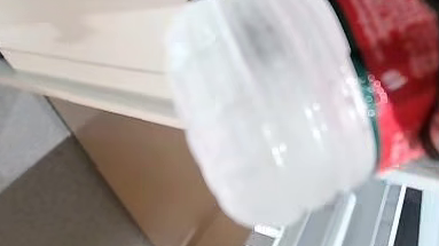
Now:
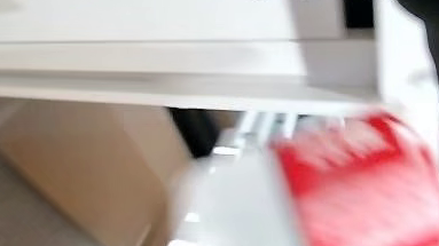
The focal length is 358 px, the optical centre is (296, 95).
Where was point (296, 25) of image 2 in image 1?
hidden
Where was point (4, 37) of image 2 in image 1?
[113, 62]
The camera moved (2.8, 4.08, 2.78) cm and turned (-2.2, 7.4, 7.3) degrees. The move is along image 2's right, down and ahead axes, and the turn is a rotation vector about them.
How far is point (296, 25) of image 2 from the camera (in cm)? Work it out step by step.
Same point in image 1: hidden, so can't triangulate
Depth ≈ 30.4 cm
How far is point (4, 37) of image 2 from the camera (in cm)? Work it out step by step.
Same point in image 1: (113, 62)
Lens distortion: small
With the camera's turn undone = (113, 62) rotated by (2.2, -7.4, -7.3) degrees = (46, 74)
Disparity in x = 46 - 4 = 42 px
Pixels from centre = 46 - 296 = -250 px
Depth = (focal length * move right - pixels from centre * move ahead) / disparity = (358 * 2.8 - (-250) * 2.78) / 42 = (1002.4 - (-695)) / 42 = 1697.4 / 42 = 40.4 cm
